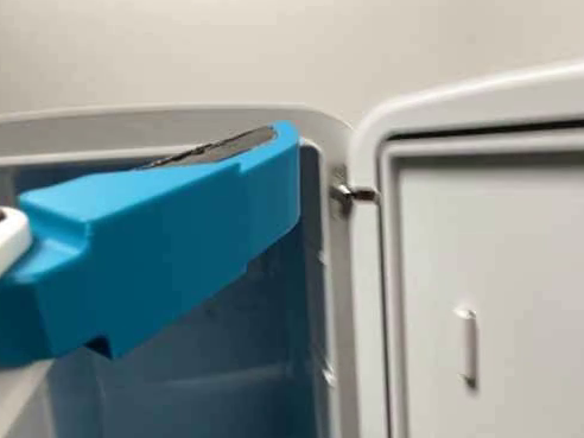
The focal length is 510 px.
Checking the spot at 190,30 against the spot at 438,186, the one with less depth is the spot at 438,186.
Measured from the camera, the farther of the spot at 550,347 and the spot at 416,278 is the spot at 416,278.
The image puts the spot at 8,127 at a depth of 0.303 m.
The distance between the lens and the spot at 359,141 is 0.303 m.
Measured from the camera, the spot at 419,52 is 0.596 m away.
